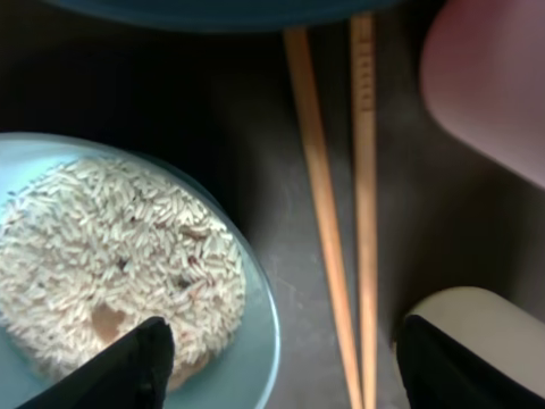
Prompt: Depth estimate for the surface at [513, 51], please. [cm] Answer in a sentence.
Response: The camera is separated from the surface at [513, 51] by 7.2 centimeters.

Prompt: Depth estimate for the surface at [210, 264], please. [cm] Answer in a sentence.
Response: The camera is separated from the surface at [210, 264] by 13.2 centimeters.

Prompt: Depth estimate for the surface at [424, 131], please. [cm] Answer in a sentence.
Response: The camera is separated from the surface at [424, 131] by 13.7 centimeters.

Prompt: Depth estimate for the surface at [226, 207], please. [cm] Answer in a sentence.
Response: The camera is separated from the surface at [226, 207] by 14.1 centimeters.

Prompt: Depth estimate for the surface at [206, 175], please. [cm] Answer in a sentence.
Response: The camera is separated from the surface at [206, 175] by 13.7 centimeters.

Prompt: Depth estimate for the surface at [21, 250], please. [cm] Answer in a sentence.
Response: The camera is separated from the surface at [21, 250] by 13.4 centimeters.

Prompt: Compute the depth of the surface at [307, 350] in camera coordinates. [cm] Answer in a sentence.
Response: Seen from the camera, the surface at [307, 350] lies at a depth of 16.6 centimeters.

